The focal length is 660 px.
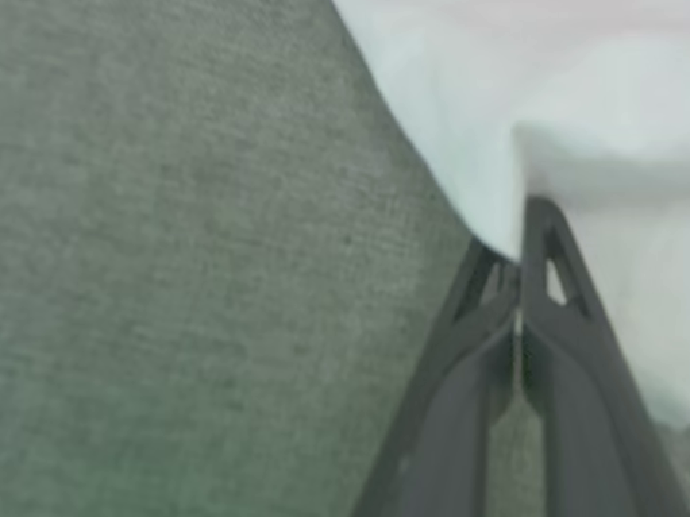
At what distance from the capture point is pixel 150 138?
0.365ft

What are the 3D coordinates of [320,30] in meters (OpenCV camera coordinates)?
(-0.004, -0.041, 0.117)

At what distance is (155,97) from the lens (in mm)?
113

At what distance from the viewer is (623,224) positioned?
107mm

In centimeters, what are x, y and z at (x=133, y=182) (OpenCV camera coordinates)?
(-3.2, -1.2, 10.9)

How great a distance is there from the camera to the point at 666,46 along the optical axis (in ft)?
0.329

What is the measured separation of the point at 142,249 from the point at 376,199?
0.035 meters

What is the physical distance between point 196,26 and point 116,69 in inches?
0.57

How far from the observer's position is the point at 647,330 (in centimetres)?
10.3

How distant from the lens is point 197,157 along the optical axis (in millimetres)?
111

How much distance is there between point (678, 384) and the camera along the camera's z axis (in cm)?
10.0

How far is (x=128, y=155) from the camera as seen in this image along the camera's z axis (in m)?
0.110

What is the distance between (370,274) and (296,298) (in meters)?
0.012

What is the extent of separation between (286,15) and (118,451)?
74mm

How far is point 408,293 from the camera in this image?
4.14 inches

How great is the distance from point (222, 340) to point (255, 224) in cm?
1.8

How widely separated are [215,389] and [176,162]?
3.6 cm

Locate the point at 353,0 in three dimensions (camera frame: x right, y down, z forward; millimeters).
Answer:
(1, -48, 120)
